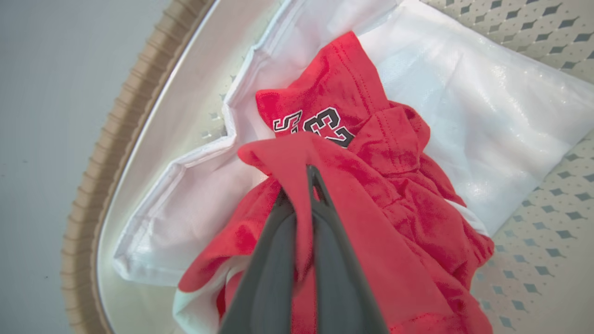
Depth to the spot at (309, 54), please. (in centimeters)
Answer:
18.8 centimeters.
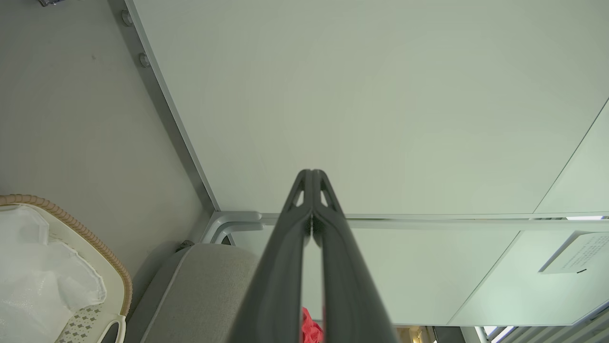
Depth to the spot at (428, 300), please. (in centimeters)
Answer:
106.5 centimeters.
